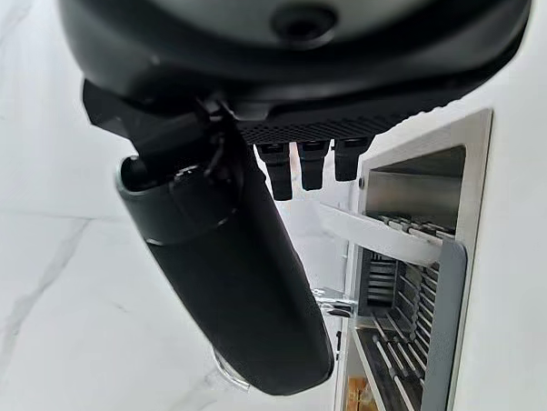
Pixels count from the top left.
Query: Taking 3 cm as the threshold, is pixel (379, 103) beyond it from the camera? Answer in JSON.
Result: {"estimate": true}
